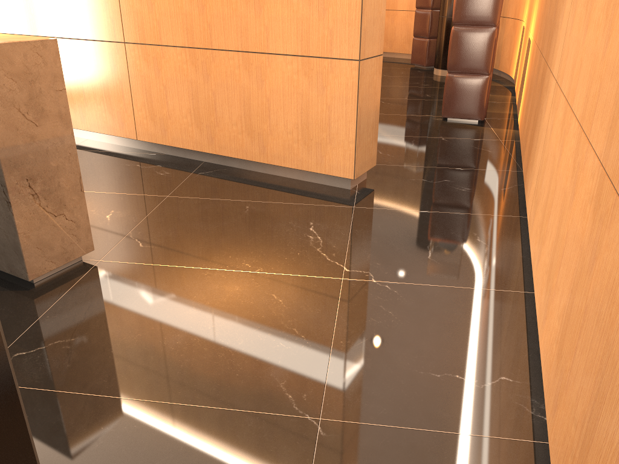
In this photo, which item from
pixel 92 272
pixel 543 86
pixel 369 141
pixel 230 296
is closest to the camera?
pixel 230 296

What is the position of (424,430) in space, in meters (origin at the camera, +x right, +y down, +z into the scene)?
(0.39, 0.68, 1.83)

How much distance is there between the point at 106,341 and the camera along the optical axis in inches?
89.5

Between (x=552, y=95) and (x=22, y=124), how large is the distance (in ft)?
8.72

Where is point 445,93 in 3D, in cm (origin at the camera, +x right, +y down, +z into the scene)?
(151, -154, 594)

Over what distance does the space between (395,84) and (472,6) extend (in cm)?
277

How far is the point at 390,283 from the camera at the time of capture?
274cm

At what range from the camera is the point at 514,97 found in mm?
7388

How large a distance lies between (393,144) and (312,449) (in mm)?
3829

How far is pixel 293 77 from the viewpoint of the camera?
12.5ft

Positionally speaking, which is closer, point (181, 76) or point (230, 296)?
point (230, 296)

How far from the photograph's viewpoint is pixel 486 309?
2529 millimetres

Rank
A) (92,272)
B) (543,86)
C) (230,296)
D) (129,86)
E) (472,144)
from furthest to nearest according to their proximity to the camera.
(472,144)
(129,86)
(543,86)
(92,272)
(230,296)

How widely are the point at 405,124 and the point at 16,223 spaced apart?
4342mm

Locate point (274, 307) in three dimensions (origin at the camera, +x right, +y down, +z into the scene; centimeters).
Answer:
(-17, 36, 252)

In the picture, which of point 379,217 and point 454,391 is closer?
point 454,391

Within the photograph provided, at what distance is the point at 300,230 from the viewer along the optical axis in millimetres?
3322

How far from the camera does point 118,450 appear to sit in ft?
5.72

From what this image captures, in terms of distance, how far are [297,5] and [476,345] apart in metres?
2.54

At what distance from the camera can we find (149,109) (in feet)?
15.1

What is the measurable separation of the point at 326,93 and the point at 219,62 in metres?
0.93

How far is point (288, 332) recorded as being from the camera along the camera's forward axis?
2.34 m

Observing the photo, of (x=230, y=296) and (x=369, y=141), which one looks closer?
(x=230, y=296)
